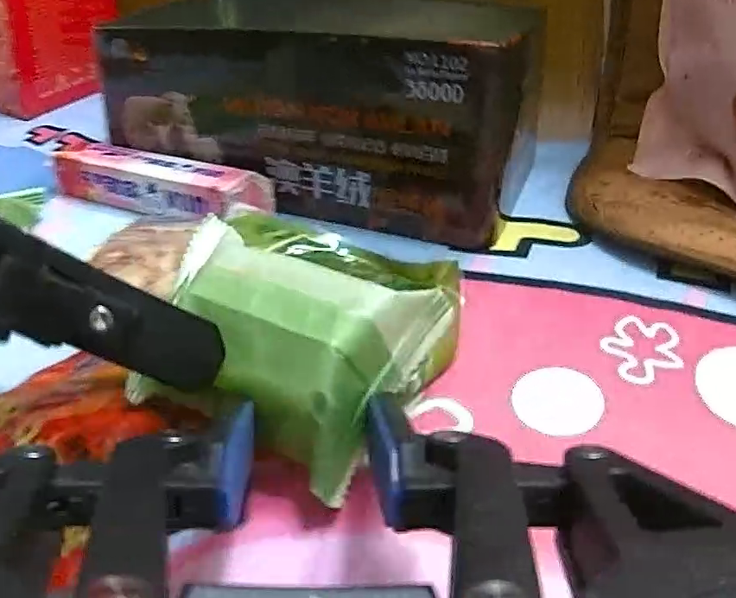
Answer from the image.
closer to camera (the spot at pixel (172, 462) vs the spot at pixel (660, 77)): The spot at pixel (172, 462)
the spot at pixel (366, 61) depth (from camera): 23 cm
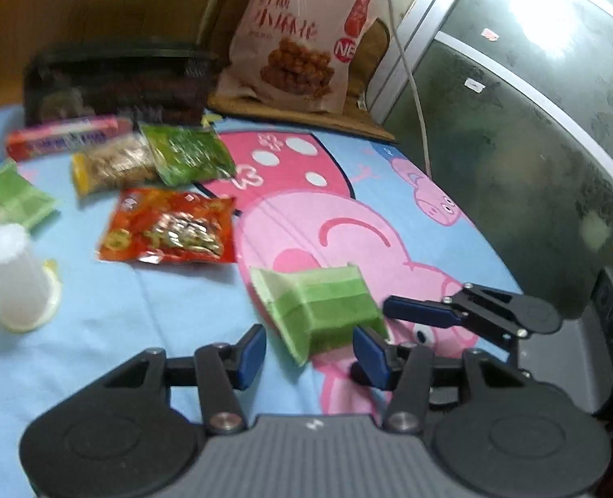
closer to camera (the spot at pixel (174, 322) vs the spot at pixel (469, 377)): The spot at pixel (469, 377)
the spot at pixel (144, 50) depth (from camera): 20 cm
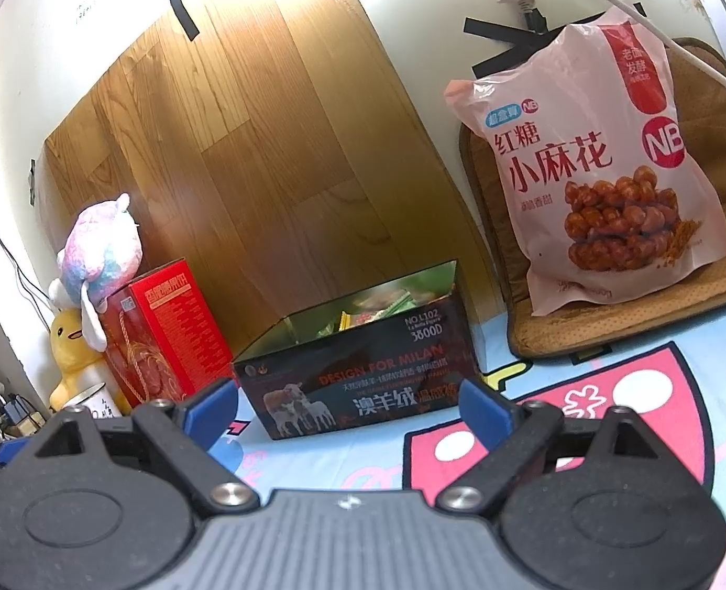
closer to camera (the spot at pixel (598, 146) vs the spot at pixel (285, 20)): The spot at pixel (598, 146)
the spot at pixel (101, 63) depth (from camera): 45 cm
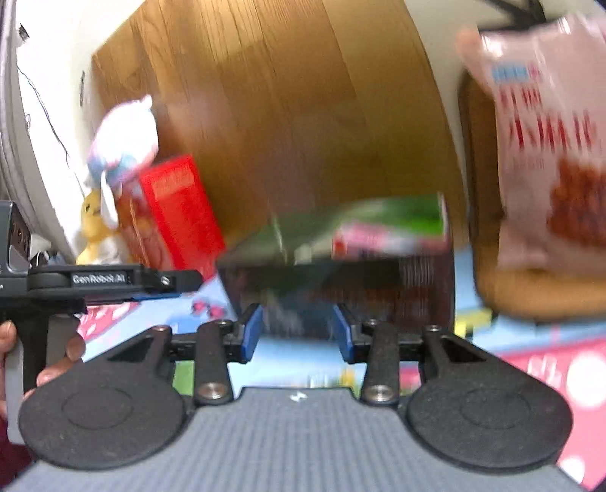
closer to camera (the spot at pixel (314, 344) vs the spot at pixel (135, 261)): The spot at pixel (314, 344)
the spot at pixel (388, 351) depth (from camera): 8 cm
